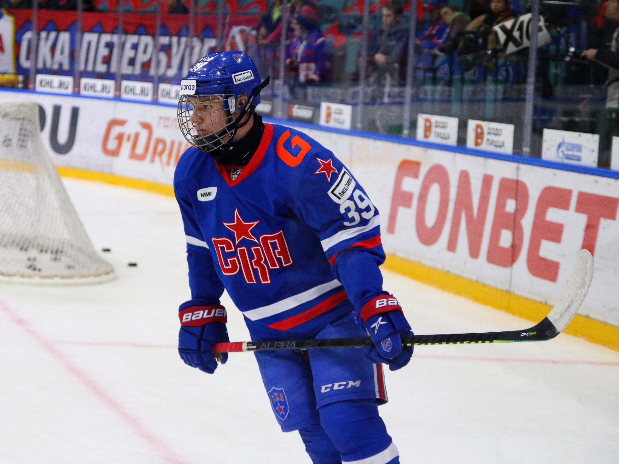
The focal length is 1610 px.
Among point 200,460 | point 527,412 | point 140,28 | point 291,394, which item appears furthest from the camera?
point 140,28

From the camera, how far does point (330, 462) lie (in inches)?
158

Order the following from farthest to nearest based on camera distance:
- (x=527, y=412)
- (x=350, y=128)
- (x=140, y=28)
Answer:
(x=140, y=28) > (x=350, y=128) > (x=527, y=412)

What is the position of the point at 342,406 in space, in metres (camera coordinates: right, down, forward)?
(0.07, 0.39, 3.59)

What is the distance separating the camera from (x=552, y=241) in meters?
8.27

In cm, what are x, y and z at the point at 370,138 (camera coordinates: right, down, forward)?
(43, -66, 1132)

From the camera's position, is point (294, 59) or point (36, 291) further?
point (294, 59)

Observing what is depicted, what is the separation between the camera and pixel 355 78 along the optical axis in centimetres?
1229

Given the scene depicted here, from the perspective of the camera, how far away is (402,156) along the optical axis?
1063 cm

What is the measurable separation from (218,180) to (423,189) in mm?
6429

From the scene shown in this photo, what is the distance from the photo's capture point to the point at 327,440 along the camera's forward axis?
3971 millimetres

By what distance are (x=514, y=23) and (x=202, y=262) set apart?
5.68 metres

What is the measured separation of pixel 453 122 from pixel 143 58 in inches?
300

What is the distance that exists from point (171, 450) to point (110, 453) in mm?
208

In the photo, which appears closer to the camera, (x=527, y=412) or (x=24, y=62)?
(x=527, y=412)

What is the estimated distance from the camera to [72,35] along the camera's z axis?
1871cm

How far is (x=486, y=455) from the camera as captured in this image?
5.41 meters

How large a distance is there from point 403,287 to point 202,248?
5.95 meters

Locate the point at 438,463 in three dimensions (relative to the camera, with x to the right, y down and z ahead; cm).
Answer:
(42, 76, 525)

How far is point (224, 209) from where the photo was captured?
148 inches

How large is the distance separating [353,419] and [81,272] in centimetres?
620

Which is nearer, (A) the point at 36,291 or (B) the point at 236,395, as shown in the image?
(B) the point at 236,395

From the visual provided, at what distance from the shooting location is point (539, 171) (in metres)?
8.54
